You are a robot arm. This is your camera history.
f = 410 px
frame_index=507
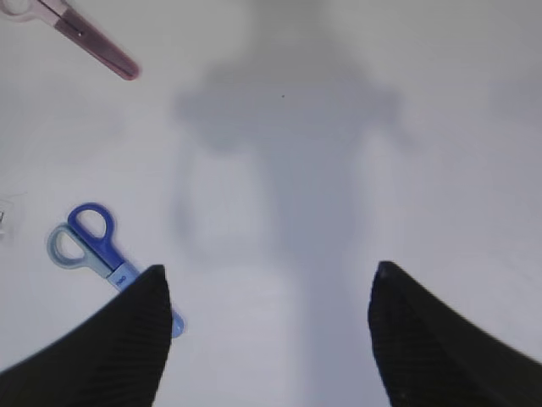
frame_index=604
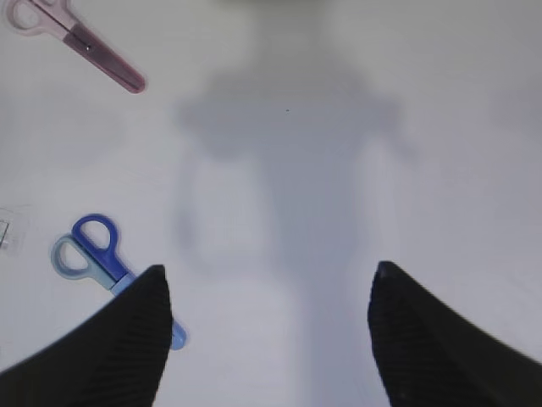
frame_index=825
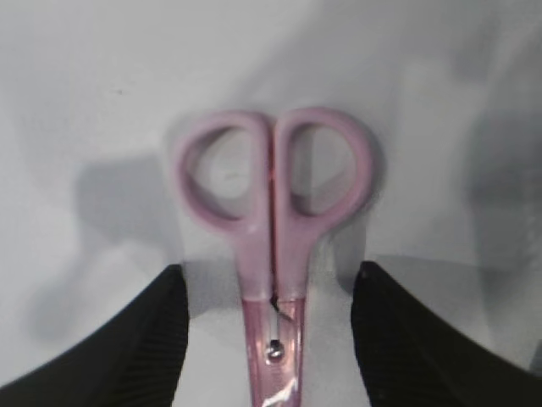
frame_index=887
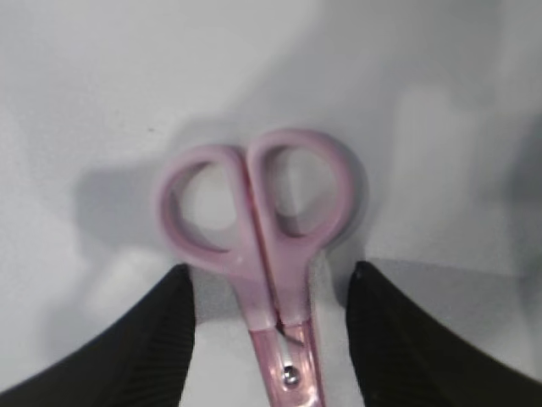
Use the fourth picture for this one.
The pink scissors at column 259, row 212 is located 0.8 inches from the end effector's fingertips.
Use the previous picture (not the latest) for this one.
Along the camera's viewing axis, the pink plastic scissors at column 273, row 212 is 4.5 inches out.
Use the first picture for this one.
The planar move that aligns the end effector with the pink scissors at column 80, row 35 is 5.4 inches left and 1.8 inches up.
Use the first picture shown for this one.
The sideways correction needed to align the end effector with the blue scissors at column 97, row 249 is 4.9 inches left.
